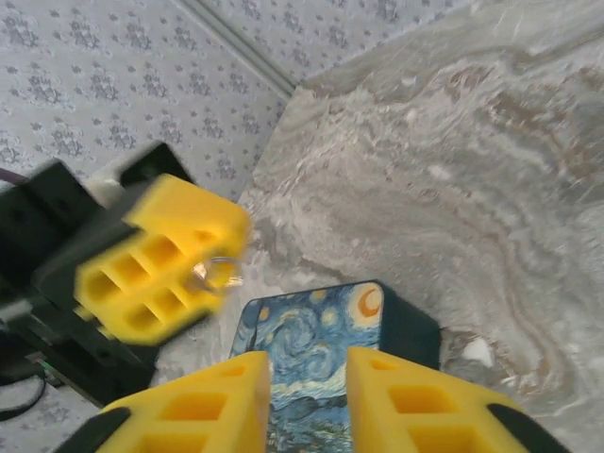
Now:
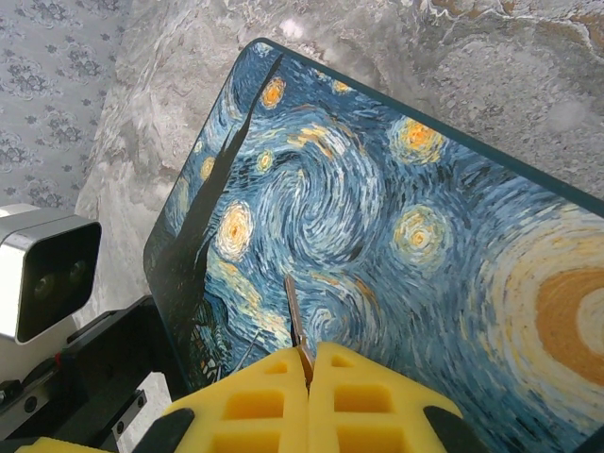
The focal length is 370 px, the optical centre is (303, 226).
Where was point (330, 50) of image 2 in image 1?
[477, 192]
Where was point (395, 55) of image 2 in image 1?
[538, 204]
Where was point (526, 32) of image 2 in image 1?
out of view
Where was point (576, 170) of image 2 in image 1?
out of view
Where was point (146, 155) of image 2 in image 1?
[285, 247]
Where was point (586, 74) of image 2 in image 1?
out of view
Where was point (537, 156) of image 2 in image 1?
out of view
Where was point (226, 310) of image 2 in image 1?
moved
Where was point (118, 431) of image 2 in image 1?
out of view
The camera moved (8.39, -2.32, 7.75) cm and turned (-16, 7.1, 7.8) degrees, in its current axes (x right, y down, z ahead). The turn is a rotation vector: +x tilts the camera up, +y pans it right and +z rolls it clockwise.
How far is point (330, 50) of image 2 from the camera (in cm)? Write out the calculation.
Same point in image 1: (477, 192)
Lens distortion: small
With the camera's turn undone = (477, 192) rotated by (16, -7.1, -7.8) degrees = (421, 65)
Disparity in x = 421 − 330 = 91 px
Pixels from centre = 421 − 303 = 118 px
Depth = (focal length × move right − pixels from centre × move ahead) / disparity = (370 × 8.39 − 118 × 7.75) / 91 = (3104.3 − 914.5) / 91 = 2189.8 / 91 = 24.1 cm
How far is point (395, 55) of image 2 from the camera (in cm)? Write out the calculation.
Same point in image 1: (538, 204)
Lens distortion: small
With the camera's turn undone = (538, 204) rotated by (16, -7.1, -7.8) degrees = (479, 72)
Disparity in x = 479 − 395 = 84 px
Pixels from centre = 479 − 303 = 176 px
Depth = (focal length × move right − pixels from centre × move ahead) / disparity = (370 × 8.39 − 176 × 7.75) / 84 = (3104.3 − 1364) / 84 = 1740.3 / 84 = 20.7 cm
